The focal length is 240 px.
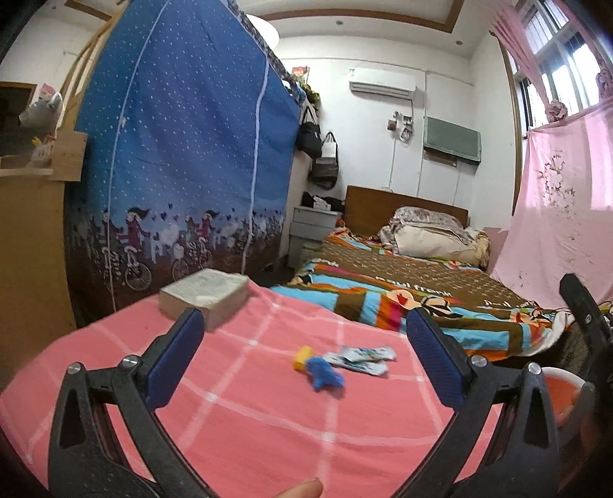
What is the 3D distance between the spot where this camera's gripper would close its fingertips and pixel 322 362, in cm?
11.7

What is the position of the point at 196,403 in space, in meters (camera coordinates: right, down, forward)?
(-0.092, 0.139, 0.156)

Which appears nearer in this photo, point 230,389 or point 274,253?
point 230,389

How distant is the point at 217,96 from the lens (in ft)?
2.55

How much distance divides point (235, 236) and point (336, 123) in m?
2.05

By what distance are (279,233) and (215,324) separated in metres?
1.52

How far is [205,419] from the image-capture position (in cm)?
14.2

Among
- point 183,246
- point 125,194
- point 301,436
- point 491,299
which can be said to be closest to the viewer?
point 301,436

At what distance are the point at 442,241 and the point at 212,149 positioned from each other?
185.5 centimetres

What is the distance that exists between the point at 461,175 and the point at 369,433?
2839mm

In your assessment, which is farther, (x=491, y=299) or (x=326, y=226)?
(x=326, y=226)

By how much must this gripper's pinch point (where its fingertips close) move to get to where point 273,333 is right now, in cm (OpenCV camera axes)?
(-3.6, 8.1, 15.9)

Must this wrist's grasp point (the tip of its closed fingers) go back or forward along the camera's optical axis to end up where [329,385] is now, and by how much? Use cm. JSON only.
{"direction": "forward", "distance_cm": 7.8}

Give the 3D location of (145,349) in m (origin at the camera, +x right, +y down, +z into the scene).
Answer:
(-0.176, 0.118, 0.202)

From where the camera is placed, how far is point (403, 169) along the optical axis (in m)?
2.35

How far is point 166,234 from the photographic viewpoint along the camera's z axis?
70.4 cm

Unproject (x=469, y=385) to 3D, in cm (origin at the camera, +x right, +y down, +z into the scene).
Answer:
(5.5, 4.7, 5.2)

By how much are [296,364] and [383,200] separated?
7.817 ft

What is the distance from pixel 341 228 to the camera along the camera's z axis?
7.271ft

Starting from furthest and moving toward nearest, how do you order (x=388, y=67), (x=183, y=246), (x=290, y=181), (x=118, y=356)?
1. (x=388, y=67)
2. (x=290, y=181)
3. (x=183, y=246)
4. (x=118, y=356)

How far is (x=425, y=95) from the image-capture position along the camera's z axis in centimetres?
212.5

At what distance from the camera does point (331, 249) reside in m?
1.49

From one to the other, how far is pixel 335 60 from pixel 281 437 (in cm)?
336.5

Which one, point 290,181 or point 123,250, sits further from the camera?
point 290,181

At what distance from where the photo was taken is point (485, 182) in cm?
187.3

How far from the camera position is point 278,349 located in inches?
10.18

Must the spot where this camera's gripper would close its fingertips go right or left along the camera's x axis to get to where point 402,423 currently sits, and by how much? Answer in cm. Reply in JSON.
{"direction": "right", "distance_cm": 9.1}
